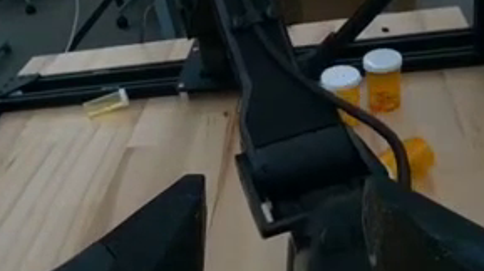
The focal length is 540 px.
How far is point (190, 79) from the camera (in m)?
0.795
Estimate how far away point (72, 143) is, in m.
0.755
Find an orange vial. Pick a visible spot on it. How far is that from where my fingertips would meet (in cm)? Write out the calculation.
Where the fingertips would meet: at (293, 204), depth ≈ 11.0 cm
Orange vial: at (382, 62), depth ≈ 65.9 cm
Ahead = object depth - fingertip depth = 65.9 - 11.0 = 54.9 cm
Right of the fingertips ≈ 16.0 cm
Down from the fingertips ≈ -7.7 cm
Straight-line distance = √(ahead² + right² + down²) = √(54.9² + 16.0² + (-7.7)²) = 57.7 cm
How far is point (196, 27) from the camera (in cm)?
72.5
